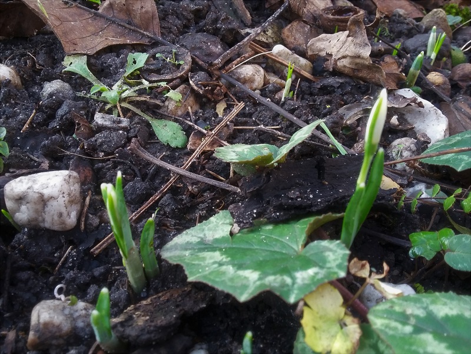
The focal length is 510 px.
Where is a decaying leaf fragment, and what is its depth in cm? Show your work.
Position in the image: (348, 52)
Edges: (319, 35), (385, 76)
Apparent size = sqrt((385 - 319)^2 + (76 - 35)^2) = 78 px
True size: about 5.1 cm
Distance = focal length * true size / apparent size = 510 * 5.1 / 78 = 33.3 cm
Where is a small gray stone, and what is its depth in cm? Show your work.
Position in the image: (45, 200)
Edges: (5, 200), (81, 199)
Apparent size = sqrt((81 - 5)^2 + (200 - 199)^2) = 76 px
True size: about 3.6 cm
Distance = focal length * true size / apparent size = 510 * 3.6 / 76 = 24.2 cm
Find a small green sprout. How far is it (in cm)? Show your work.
Position in the image: (374, 174)
Edges: (348, 248), (385, 88)
Apparent size = sqrt((385 - 348)^2 + (248 - 88)^2) = 164 px
True size: about 6.4 cm
Distance = focal length * true size / apparent size = 510 * 6.4 / 164 = 19.9 cm
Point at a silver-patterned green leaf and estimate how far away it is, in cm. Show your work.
Position in the image: (258, 258)
Edges: (162, 249), (346, 265)
Apparent size = sqrt((346 - 162)^2 + (265 - 249)^2) = 185 px
True size: about 7.4 cm
Distance = focal length * true size / apparent size = 510 * 7.4 / 185 = 20.4 cm
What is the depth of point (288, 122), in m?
0.295
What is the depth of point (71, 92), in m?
0.304
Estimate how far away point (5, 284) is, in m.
0.220
